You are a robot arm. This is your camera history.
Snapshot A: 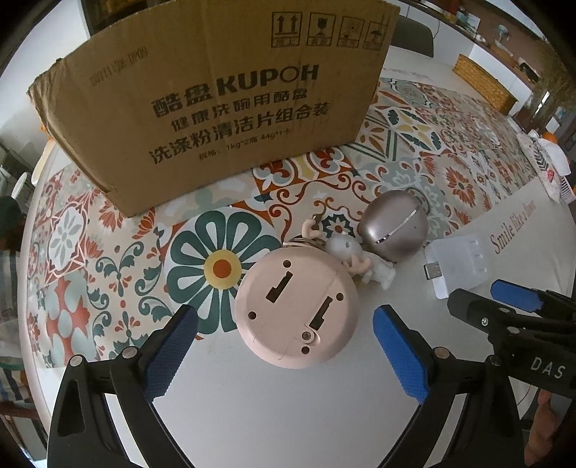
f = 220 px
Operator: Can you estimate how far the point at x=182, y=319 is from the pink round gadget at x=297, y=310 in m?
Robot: 0.058
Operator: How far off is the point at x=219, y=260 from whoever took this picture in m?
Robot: 0.154
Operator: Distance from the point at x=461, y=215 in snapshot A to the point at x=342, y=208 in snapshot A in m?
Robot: 0.142
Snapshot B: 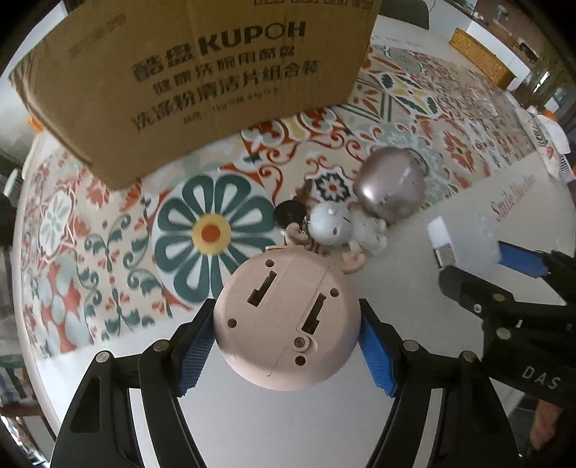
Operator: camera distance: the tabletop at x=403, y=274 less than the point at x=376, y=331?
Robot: no
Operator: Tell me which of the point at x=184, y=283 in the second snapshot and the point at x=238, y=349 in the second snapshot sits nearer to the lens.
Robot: point at x=238, y=349 in the second snapshot
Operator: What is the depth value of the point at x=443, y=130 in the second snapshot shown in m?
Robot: 0.187
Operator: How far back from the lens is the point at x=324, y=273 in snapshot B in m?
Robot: 0.098
